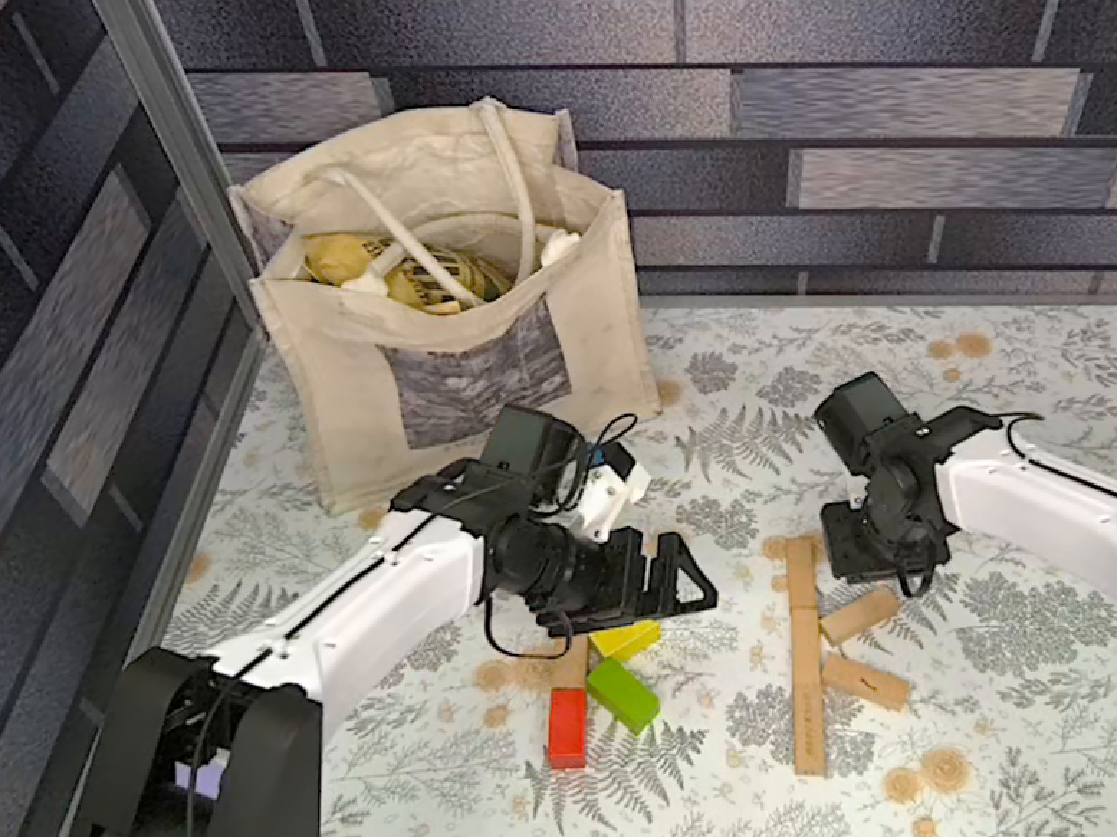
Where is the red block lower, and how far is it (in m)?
(568, 739), 0.885 m
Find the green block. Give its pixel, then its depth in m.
(617, 688), 0.920 m
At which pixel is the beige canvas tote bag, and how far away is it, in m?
(430, 281), 0.915 m
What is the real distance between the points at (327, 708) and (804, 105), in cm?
78.7
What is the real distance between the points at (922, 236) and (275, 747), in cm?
94.1
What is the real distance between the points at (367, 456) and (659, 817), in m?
0.433
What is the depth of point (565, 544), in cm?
76.8
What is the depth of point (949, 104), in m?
1.078
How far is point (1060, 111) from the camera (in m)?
1.088
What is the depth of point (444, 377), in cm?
90.7
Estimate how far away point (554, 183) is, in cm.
94.0
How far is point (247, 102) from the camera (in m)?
1.065
